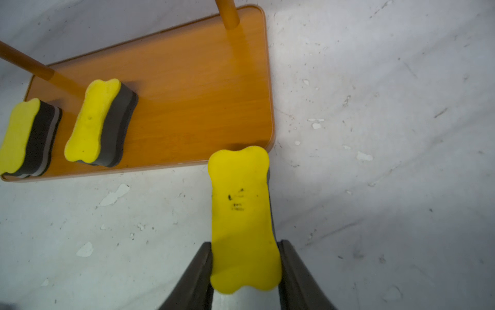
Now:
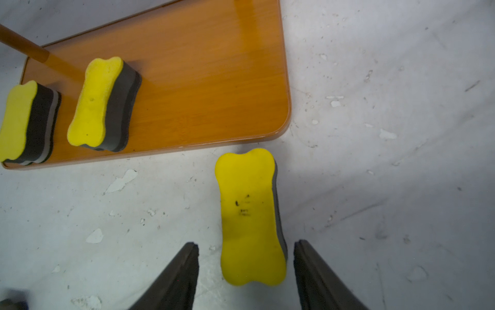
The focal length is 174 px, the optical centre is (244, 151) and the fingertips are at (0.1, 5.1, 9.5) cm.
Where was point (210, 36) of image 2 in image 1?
[203, 61]
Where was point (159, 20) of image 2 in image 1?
[157, 45]
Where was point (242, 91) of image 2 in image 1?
[230, 113]
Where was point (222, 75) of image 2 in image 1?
[213, 96]
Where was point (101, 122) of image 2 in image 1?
[96, 139]
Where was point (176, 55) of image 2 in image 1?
[171, 77]
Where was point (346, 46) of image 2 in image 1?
[327, 73]
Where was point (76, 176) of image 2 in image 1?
[71, 189]
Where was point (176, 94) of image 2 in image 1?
[169, 114]
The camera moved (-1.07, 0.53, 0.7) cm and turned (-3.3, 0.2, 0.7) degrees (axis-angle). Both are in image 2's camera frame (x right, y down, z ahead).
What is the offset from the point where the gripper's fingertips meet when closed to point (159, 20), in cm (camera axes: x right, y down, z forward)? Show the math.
Same point in image 1: (157, 45)
Lens distortion: small, but non-square pixels can throw off triangulation
Estimated depth ≈ 16.8 cm
Right of the camera ≈ -8.3 cm
Down from the camera ≈ -11.8 cm
From the fingertips = (right, down, depth) - fingertips = (-8.3, -11.8, 16.8) - (0.1, 5.1, 9.5) = (-8.4, -16.9, 7.3) cm
Would closing now pinch that exact spot? no
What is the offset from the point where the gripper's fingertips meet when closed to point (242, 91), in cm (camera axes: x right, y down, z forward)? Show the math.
Same point in image 1: (230, 113)
Lens distortion: small
With the camera's turn undone = (230, 113) rotated by (3.3, -0.2, -0.7) degrees = (229, 103)
Disparity in x = 229 - 242 = -13 px
Pixels from centre = 229 - 244 = -15 px
Depth = (focal length · move right - pixels from centre · move ahead) / disparity = (174 · (-1.07) - (-15) · 0.7) / (-13) = (-186.18 - (-10.5)) / (-13) = -175.68 / (-13) = 13.5 cm
Right of the camera ≈ -0.2 cm
Down from the camera ≈ -4.3 cm
From the fingertips = (right, down, depth) - fingertips = (-0.2, -4.3, 13.5) - (0.1, 5.1, 9.5) = (-0.3, -9.4, 4.0) cm
Would closing now pinch that exact spot? no
